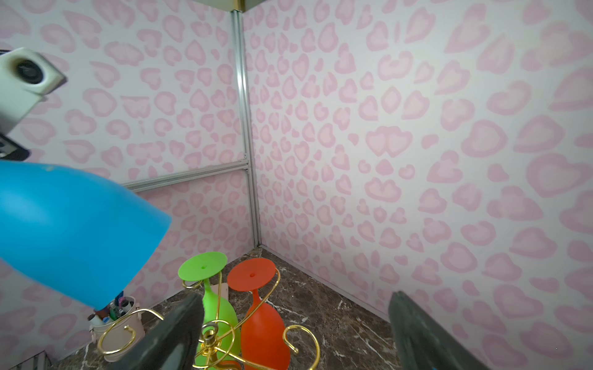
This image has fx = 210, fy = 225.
Of point (412, 59) and point (251, 16), the one with the larger depth is point (251, 16).
The vector from point (452, 340) to point (157, 283) has a length of 95.4 centimeters.
Point (337, 310) and point (271, 80) are 79.6 centimeters apart.
Point (337, 310) is at a depth of 66.5 centimeters.
